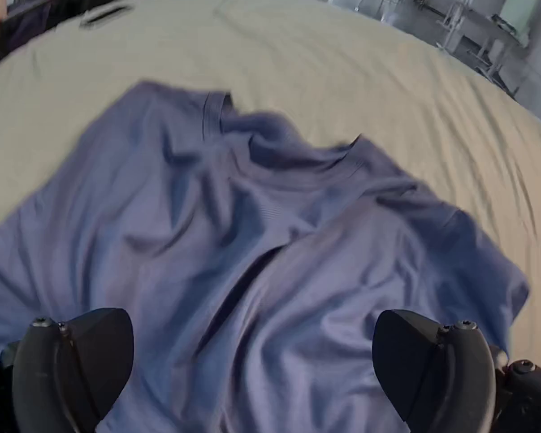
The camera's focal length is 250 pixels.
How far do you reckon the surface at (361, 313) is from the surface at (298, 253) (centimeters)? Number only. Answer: 6.7
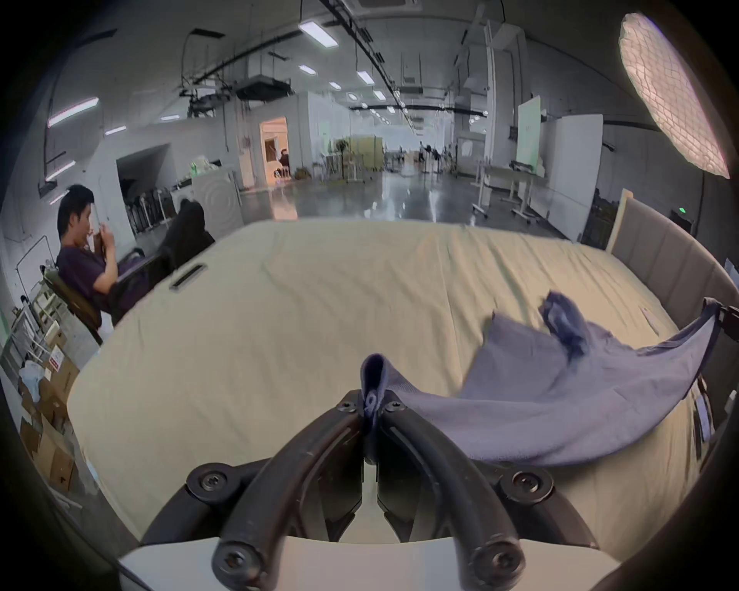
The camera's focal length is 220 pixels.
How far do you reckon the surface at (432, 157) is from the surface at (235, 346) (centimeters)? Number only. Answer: 695.1
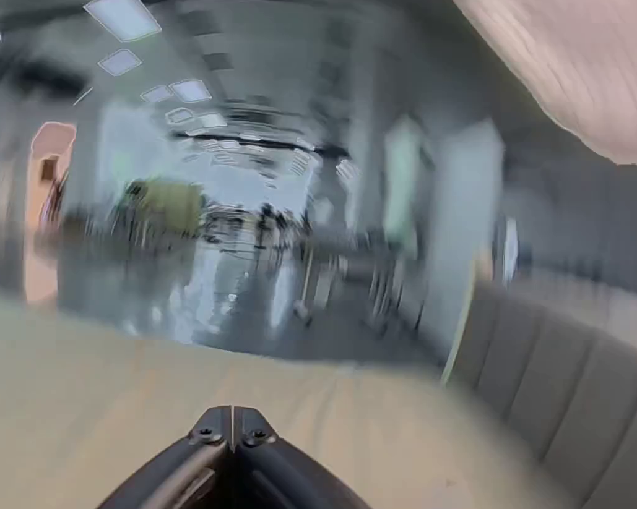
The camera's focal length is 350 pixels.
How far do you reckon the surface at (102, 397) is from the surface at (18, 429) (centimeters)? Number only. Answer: 18.3
